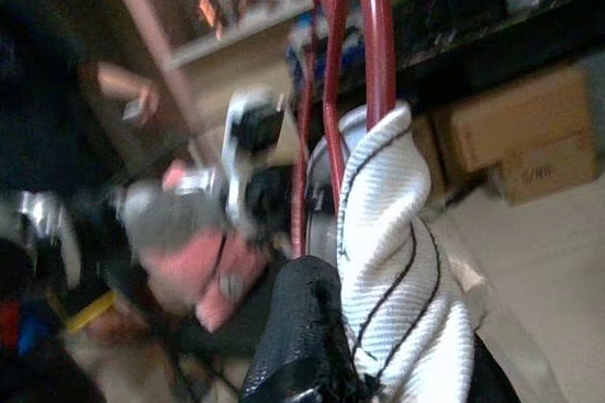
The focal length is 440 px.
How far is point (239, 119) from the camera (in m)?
0.385
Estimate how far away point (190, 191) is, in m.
0.428
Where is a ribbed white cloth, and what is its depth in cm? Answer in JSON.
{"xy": [405, 311], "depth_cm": 6.1}
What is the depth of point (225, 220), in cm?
44.0
